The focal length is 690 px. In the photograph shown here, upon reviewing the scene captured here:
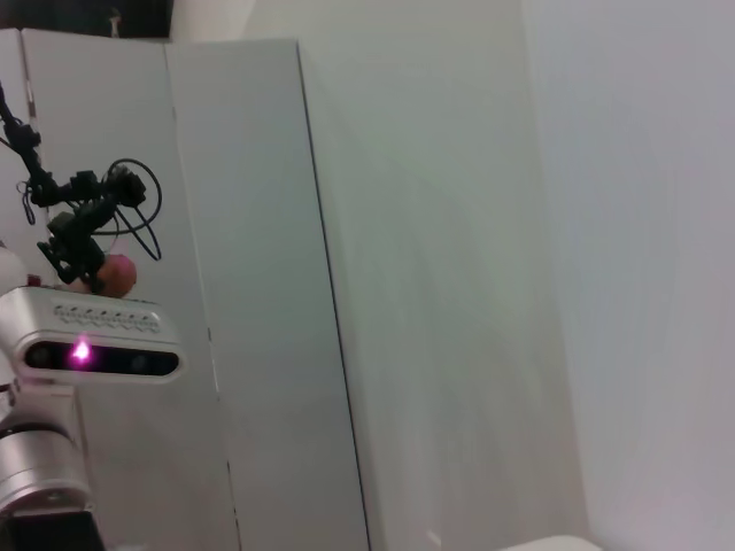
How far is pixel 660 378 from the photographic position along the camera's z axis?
0.614m

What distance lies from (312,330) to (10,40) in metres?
0.907

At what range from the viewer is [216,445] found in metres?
1.581

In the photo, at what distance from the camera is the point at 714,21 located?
51.1 centimetres

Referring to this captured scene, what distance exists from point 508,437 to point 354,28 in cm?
81.1

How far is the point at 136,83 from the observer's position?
1.561 metres

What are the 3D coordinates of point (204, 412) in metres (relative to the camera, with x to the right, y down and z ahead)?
(-0.385, 0.305, 1.576)

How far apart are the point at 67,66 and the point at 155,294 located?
0.532 metres

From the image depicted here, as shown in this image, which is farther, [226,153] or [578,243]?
[226,153]

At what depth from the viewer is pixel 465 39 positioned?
99.4cm

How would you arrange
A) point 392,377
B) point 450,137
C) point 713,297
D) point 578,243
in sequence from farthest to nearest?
1. point 392,377
2. point 450,137
3. point 578,243
4. point 713,297

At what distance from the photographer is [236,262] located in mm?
1586

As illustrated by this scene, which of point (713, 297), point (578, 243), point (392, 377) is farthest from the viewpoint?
point (392, 377)

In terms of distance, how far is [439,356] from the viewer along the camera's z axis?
1.208 metres

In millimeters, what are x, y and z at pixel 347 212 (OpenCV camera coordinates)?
(-60, -139, 1493)

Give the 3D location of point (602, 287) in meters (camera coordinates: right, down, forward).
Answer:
(0.217, 0.009, 0.668)

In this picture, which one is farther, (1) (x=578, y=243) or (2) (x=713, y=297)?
(1) (x=578, y=243)

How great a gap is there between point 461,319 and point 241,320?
64.0cm

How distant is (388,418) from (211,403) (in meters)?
0.417

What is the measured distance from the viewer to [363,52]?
131.9 cm

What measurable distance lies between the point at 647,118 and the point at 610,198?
82 millimetres

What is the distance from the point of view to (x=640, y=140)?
596mm
